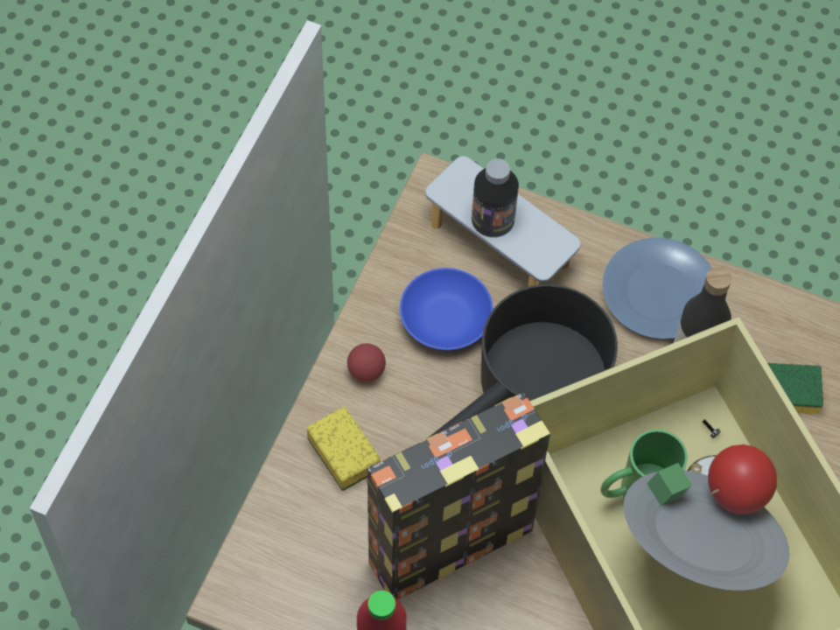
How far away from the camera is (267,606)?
2274 millimetres

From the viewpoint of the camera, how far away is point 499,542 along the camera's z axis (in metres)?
2.299

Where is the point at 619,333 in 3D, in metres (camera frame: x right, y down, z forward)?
(0.261, 0.025, 2.465)

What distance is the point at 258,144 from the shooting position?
2390 mm

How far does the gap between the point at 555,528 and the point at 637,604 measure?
0.140 m

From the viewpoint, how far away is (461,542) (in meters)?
2.226

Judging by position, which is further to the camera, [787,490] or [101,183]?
[101,183]

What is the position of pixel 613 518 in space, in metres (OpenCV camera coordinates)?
(0.241, 0.253, 2.335)

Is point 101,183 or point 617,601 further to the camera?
point 101,183

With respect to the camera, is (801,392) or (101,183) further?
(101,183)

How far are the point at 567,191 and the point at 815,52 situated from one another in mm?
563

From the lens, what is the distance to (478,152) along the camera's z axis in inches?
132.40

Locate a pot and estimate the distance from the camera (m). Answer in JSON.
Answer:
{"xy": [541, 346], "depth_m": 2.450}

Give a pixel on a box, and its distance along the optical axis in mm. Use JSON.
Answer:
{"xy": [455, 496], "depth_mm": 2091}

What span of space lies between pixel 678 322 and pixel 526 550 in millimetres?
379

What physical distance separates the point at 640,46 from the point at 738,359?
4.237 ft

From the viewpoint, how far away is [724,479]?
7.173ft

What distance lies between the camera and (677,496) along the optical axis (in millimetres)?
2214

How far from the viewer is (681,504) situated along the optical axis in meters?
2.227
